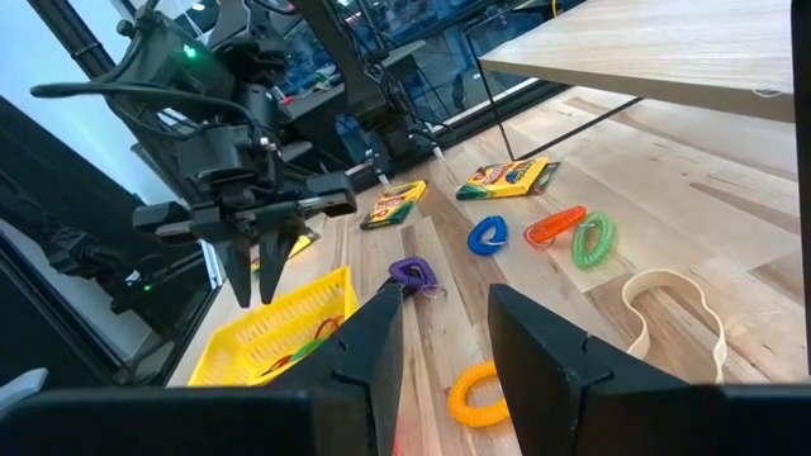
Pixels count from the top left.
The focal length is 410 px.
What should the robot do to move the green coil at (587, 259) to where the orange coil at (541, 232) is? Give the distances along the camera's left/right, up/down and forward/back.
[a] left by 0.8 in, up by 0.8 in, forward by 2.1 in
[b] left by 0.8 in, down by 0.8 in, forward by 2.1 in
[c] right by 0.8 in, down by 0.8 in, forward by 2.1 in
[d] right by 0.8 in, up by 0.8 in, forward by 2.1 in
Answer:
[a] left by 0.8 in, up by 0.8 in, forward by 2.1 in
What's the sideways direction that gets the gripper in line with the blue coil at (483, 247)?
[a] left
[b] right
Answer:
[b] right
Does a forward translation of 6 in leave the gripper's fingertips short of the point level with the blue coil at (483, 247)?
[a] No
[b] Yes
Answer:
[b] Yes
